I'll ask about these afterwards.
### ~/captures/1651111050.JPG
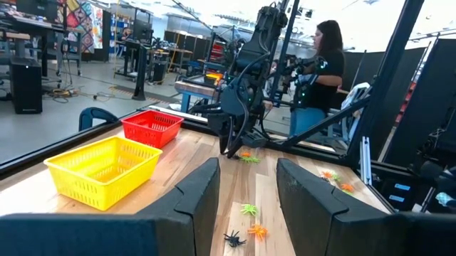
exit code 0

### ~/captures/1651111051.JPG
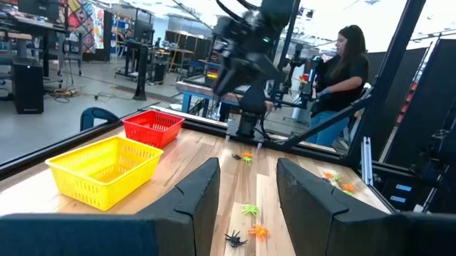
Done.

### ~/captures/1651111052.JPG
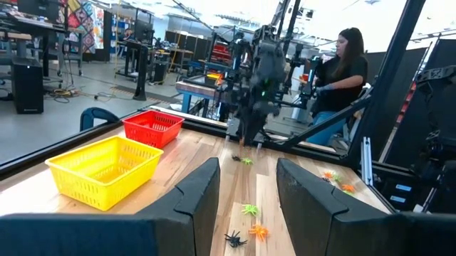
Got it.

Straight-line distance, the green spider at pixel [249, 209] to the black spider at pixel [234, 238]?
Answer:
I get 0.09 metres.
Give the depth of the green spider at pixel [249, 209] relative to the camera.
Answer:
Looks like 0.43 metres.
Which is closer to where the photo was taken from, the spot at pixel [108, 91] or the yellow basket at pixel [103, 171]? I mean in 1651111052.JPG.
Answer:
It's the yellow basket at pixel [103, 171].
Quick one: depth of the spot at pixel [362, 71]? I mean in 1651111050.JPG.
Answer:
Approximately 3.62 metres.
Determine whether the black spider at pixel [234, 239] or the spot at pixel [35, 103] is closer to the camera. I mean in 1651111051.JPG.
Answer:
The black spider at pixel [234, 239] is nearer.
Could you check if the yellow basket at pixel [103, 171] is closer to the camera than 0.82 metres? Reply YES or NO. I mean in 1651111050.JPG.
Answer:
YES.
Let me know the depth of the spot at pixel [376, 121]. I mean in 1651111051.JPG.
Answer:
Somewhere near 0.70 metres.
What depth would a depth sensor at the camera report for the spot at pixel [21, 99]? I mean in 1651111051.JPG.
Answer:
Depth: 2.65 metres.
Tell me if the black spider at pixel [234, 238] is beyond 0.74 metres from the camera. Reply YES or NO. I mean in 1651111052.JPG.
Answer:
NO.
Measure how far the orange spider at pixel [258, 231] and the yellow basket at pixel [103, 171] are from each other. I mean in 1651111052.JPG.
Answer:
About 0.30 metres.
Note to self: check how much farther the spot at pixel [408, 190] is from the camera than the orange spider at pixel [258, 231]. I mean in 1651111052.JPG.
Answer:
I'd say 0.37 metres.
